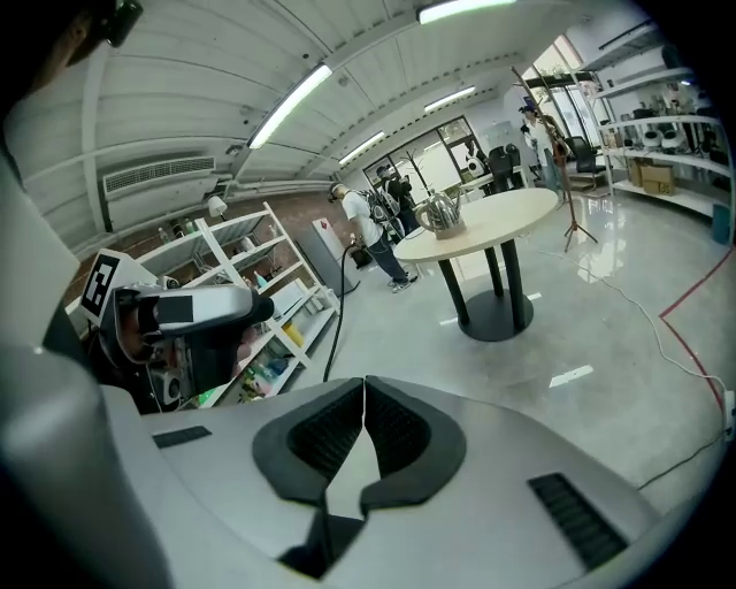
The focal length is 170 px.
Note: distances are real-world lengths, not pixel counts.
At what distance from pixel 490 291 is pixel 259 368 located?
2332 millimetres

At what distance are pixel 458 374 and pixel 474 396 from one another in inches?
7.03

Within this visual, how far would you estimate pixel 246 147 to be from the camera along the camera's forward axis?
1.656m

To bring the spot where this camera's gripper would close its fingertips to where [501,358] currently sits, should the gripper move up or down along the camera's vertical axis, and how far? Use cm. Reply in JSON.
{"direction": "down", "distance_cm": 34.4}

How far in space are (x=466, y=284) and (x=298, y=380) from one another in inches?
81.79

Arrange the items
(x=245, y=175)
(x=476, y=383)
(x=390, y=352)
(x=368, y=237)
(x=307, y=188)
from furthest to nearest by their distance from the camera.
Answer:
(x=307, y=188) > (x=245, y=175) > (x=368, y=237) > (x=390, y=352) > (x=476, y=383)

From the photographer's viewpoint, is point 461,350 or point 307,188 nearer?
point 461,350

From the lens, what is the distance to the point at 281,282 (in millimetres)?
2672

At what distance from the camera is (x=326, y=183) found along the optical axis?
4.197 m

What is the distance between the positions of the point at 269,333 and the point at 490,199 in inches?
90.84

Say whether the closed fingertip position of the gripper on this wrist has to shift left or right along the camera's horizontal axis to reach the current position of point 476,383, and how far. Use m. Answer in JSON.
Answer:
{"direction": "right", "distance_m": 0.623}

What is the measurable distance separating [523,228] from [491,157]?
2.613 metres

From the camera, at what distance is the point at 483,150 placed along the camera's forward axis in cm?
341.4

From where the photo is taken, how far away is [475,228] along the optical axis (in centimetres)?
68.6

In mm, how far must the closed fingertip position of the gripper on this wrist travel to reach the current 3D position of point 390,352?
1428

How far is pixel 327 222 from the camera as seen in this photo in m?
3.330

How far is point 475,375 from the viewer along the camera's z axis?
86.1 cm

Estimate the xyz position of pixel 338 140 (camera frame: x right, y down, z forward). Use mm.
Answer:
(-596, -3170, 2969)

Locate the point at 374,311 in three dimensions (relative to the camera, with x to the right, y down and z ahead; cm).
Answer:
(9.5, 25.9, 225.6)

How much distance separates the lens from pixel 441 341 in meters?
1.243

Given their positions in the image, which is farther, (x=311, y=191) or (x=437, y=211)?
(x=311, y=191)

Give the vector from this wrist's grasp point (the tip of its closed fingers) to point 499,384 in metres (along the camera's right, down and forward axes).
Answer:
(0.715, 0.446, 0.624)

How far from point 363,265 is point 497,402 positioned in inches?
175.89

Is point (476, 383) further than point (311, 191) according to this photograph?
No

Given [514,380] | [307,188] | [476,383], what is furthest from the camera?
[307,188]

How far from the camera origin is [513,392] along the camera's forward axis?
65.0cm

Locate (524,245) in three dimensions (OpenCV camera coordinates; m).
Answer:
(1.823, -0.529, 1.569)
